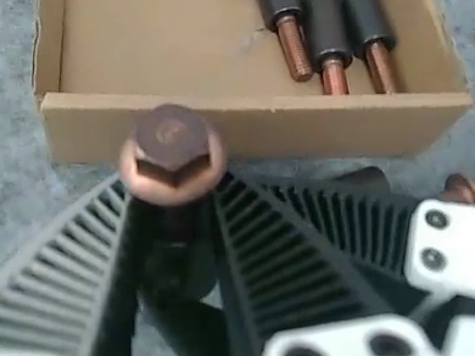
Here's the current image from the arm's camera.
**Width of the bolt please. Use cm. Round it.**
2 centimeters

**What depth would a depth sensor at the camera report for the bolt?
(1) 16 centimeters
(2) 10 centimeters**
(2) 10 centimeters

